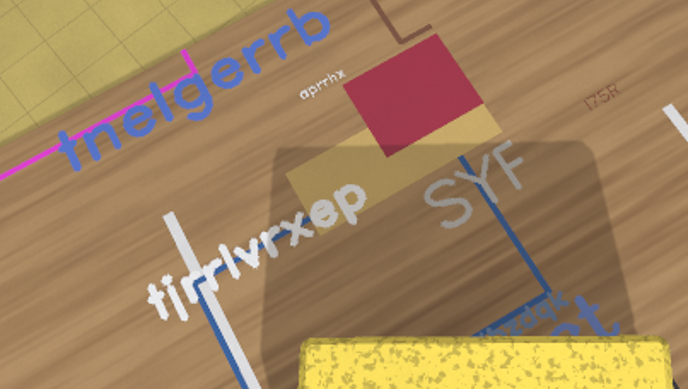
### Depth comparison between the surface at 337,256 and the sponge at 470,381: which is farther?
The surface at 337,256 is farther.

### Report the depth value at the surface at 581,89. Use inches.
Approximately 10.6 in.

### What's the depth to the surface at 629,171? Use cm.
25.8 cm from the camera.

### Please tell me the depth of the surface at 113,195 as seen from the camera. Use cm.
About 28.1 cm.

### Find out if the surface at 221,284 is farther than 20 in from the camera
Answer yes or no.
no

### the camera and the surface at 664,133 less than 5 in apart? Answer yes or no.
no

